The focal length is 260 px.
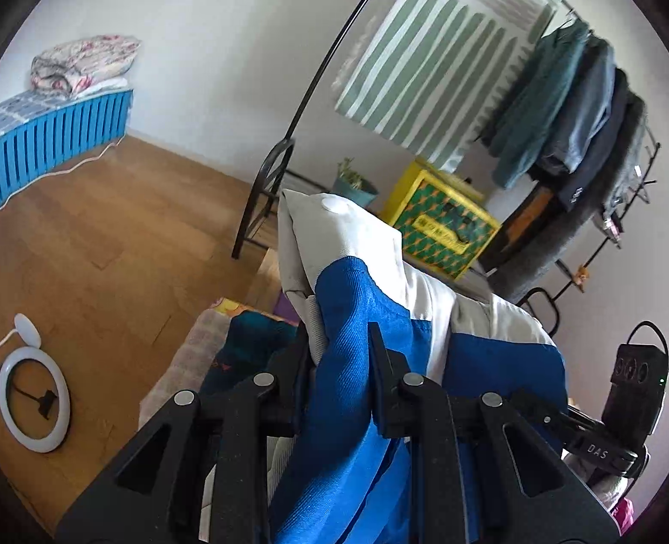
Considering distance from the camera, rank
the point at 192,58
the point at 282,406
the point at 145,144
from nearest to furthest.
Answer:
the point at 282,406
the point at 192,58
the point at 145,144

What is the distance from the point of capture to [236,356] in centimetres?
18.5

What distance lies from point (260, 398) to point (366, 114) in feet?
2.480

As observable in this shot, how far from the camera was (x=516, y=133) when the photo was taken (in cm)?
46.0

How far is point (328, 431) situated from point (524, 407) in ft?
0.557

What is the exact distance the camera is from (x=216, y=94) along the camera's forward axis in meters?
0.935

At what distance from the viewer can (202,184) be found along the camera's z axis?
3.432ft

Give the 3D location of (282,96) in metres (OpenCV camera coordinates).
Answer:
(-0.226, -0.756, 0.940)

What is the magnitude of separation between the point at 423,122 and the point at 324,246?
0.716 metres

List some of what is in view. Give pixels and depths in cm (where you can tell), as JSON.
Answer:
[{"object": "blue slatted bench", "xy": [58, 137]}, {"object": "black clothes rack", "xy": [267, 180]}, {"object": "ring light", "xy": [32, 402]}, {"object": "striped towel", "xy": [421, 77], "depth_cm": 55.9}]

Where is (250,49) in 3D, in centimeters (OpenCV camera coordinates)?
(-37.0, -96.4, 79.8)

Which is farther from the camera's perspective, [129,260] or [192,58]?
[192,58]

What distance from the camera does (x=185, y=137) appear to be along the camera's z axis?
1.075 metres

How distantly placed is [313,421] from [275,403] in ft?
0.053

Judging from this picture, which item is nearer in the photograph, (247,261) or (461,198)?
(461,198)

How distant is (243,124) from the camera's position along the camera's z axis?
1029mm

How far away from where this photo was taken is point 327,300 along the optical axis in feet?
0.350

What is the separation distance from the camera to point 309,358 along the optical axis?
3.77 inches
